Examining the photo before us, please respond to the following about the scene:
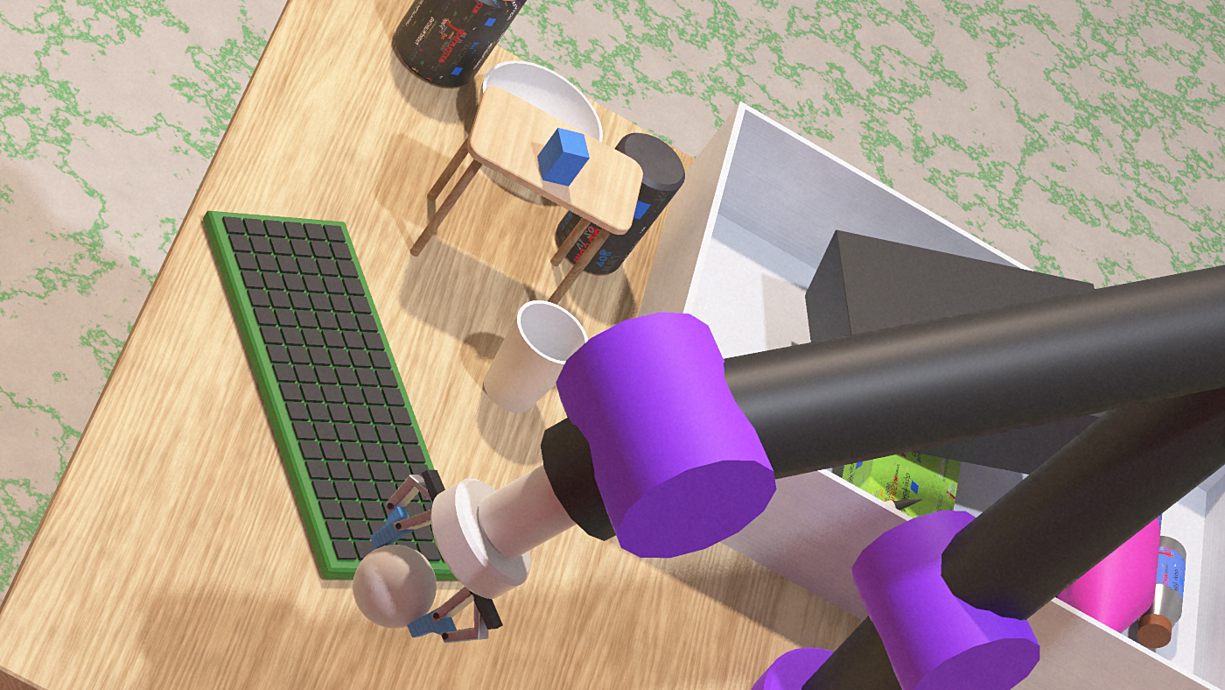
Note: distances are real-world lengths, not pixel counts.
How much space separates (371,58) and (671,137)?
5.002ft

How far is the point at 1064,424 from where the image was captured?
2.897 meters

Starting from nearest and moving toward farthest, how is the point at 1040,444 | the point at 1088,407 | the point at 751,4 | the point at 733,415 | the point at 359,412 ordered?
the point at 733,415 < the point at 1088,407 < the point at 359,412 < the point at 1040,444 < the point at 751,4

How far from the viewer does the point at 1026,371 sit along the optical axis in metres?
2.259

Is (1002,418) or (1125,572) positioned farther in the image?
(1125,572)

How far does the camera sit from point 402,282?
2833mm

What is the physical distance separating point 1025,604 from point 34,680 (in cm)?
74.4

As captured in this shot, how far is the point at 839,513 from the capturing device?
9.117 feet

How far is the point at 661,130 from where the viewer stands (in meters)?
4.497

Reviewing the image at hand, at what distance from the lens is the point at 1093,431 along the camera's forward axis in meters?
2.502

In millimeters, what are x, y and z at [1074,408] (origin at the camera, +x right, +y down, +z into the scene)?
(315, 43, 2294)

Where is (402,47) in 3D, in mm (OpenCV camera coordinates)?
(-188, -266, 3013)

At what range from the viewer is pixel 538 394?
278.2 cm

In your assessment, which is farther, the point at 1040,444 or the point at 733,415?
the point at 1040,444

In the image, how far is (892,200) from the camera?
3059mm

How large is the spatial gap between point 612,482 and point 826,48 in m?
2.738

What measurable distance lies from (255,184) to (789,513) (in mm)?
524

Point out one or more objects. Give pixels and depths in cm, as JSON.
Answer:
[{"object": "ball", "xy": [394, 586], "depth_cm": 225.1}, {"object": "bottle", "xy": [1165, 596], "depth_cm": 300.1}]
